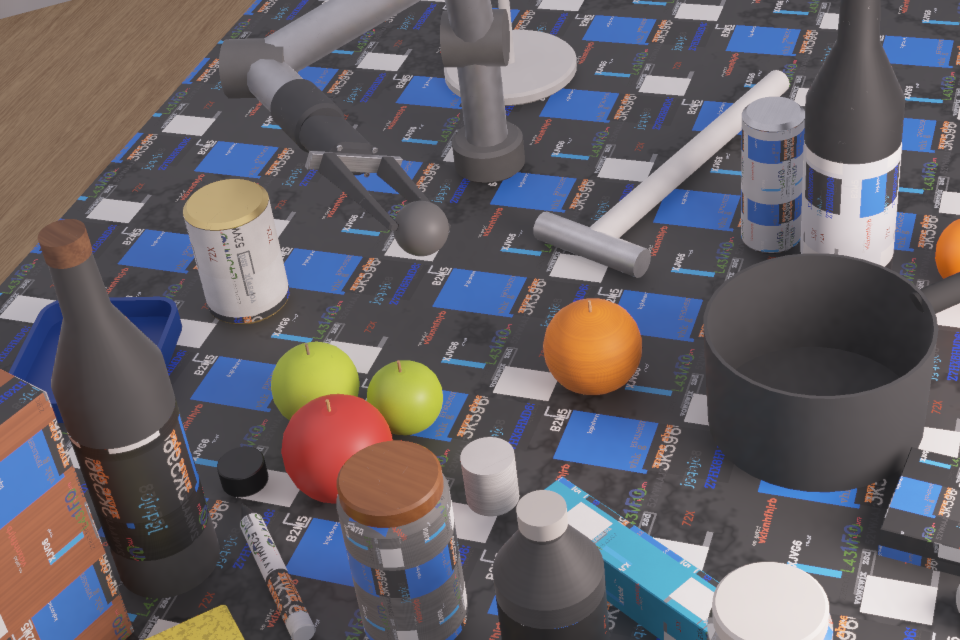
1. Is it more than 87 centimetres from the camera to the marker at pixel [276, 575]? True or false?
true
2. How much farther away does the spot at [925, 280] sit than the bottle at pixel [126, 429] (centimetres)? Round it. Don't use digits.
thirty centimetres
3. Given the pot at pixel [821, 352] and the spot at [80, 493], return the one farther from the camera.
the pot at pixel [821, 352]
